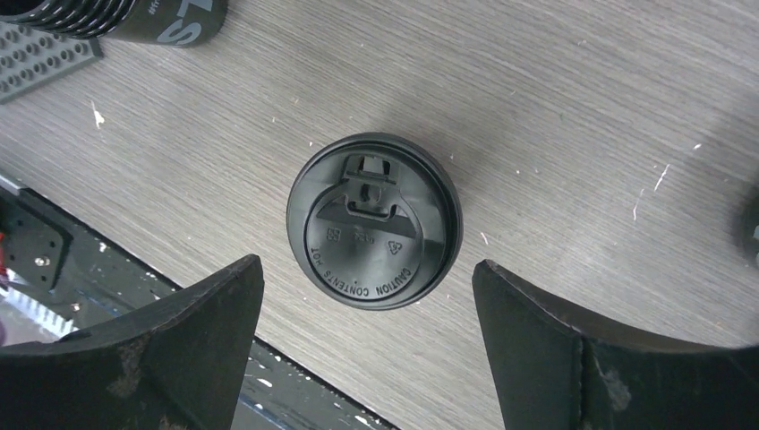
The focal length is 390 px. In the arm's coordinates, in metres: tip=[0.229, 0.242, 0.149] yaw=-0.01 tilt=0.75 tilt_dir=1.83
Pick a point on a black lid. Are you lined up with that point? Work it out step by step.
Black lid: at (375, 228)
Where the gripper would land, going straight down: (385, 246)
Gap right in the picture ≈ -0.005 m
Gap up in the picture ≈ 0.008 m
Picture right, in the arm's axes = (cos(yaw), sin(yaw)) = (cos(-0.01), sin(-0.01)) = (1.000, -0.010)
Picture up, in the arm's axes = (-sin(yaw), cos(yaw)) = (0.010, 1.000)
Move = gap right × picture right + gap up × picture up = -0.005 × (1.000, -0.010) + 0.008 × (0.010, 1.000) = (-0.005, 0.008) m
Goal = tip + move = (0.229, 0.242) + (-0.005, 0.008) = (0.224, 0.250) m
Length of the move = √((-0.005)² + 0.008²) = 0.009 m
Lined up (within 0.02 m)? 0.009 < 0.02, so yes
